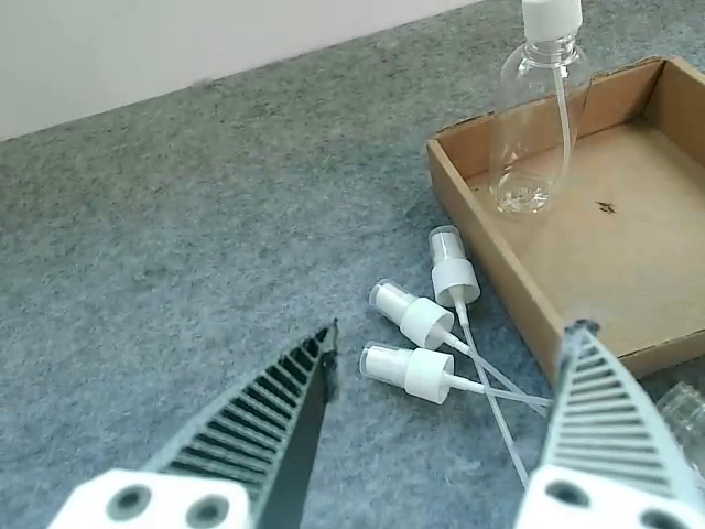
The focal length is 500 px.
For the surface at <17, 366> and the surface at <387, 413>, whose distance to the camera is larger? the surface at <17, 366>
For the surface at <66, 257> and the surface at <644, 478>, whose distance to the camera is larger? the surface at <66, 257>
For the surface at <412, 349> and the surface at <586, 166>, whose distance to the camera is larger? the surface at <586, 166>
Estimate how far from the lens the surface at <544, 305> is. 21.0 cm
Using depth, how far is the surface at <387, 413> from the surface at <644, 478>? 16.8 cm
Work out how far the surface at <586, 166> is from the surface at <17, 366>. 35.6 cm
Please give distance of the surface at <66, 257> from the surface at <412, 349>. 23.9 cm
